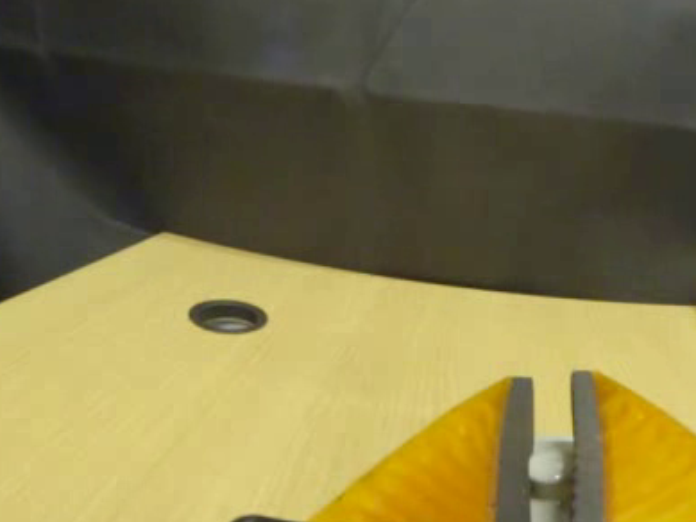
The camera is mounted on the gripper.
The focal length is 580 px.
Figure out whether point <140, 399> or point <435, 183> is nearer the camera.
Options: point <140, 399> | point <435, 183>
-> point <140, 399>
How far does point <679, 218> lie from the point of view of this shot?
Options: 16.0cm | 46.5cm | 27.3cm
-> 46.5cm
Point <140, 399> to point <254, 197>, how far?
Options: 63.6cm | 29.4cm
-> 29.4cm
Not the pixel distance, the real one: how far is point <532, 276> from point <435, 183>?
Options: 6.3cm | 61.4cm | 13.5cm | 28.7cm
-> 13.5cm
Which object lies further away from the lens, point <254, 197> or point <194, 406>?
Options: point <254, 197> | point <194, 406>
-> point <254, 197>
